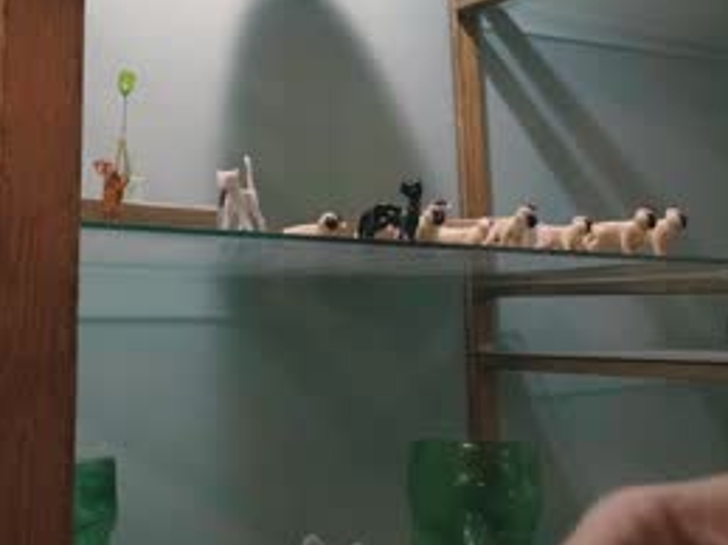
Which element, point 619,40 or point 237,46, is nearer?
point 237,46

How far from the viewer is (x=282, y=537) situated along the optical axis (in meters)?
1.23

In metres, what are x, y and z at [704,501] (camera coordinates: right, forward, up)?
(0.07, 0.25, -0.05)

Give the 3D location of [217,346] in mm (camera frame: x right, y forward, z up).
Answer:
(-164, 1193, -81)

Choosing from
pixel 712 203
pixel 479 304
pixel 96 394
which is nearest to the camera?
pixel 96 394

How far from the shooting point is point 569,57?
152 cm

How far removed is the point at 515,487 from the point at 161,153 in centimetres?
50

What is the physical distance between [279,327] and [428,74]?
1.30 feet

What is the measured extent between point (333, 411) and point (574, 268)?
0.32 metres

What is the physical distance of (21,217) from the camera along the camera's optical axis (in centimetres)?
57

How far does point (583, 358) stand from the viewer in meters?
1.30

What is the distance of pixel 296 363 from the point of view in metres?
1.25

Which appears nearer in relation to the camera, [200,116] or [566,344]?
[200,116]

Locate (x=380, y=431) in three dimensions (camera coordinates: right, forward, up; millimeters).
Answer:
(14, 1313, -184)

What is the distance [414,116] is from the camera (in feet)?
4.49

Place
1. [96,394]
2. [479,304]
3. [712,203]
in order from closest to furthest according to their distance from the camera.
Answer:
[96,394]
[479,304]
[712,203]

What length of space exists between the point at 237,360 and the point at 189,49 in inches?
14.0

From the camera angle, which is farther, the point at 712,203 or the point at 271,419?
the point at 712,203

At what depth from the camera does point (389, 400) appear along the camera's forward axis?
4.34 feet

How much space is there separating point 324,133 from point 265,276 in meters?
0.20

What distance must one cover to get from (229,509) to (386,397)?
9.5 inches

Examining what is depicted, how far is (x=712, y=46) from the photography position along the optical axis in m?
1.60

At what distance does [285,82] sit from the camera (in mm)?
1265
